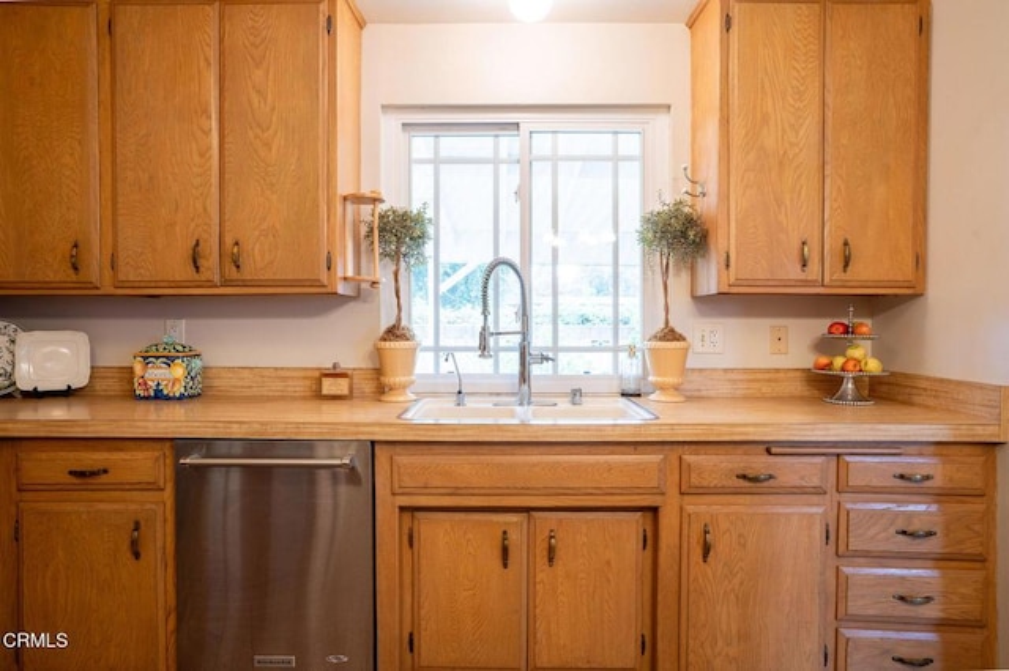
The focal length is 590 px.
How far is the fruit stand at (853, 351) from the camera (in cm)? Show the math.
Edges: (849, 304), (849, 405)
True size ≈ 35.7 cm
Size in pixels = 405 - 304 = 101 px
Distance from the camera = focal length × true size / size in pixels = 590 × 35.7 / 101 = 208.5 cm
